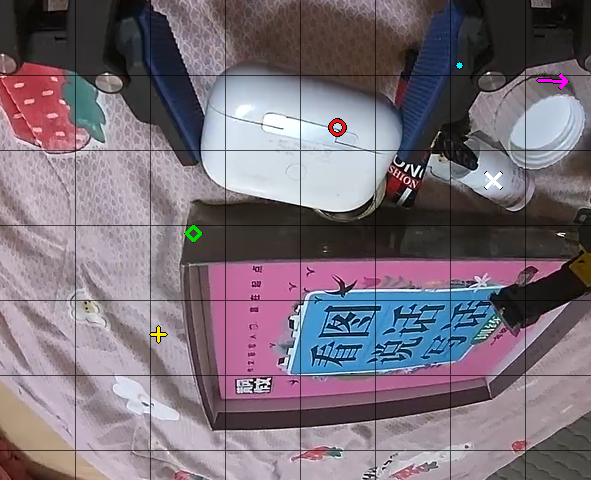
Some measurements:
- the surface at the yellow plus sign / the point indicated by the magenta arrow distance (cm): 31
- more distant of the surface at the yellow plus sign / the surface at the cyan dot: surface at the yellow plus sign
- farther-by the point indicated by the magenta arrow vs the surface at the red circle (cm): 5
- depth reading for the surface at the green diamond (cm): 17
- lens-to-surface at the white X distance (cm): 17
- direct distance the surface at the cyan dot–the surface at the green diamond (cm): 13
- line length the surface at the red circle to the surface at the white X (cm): 11
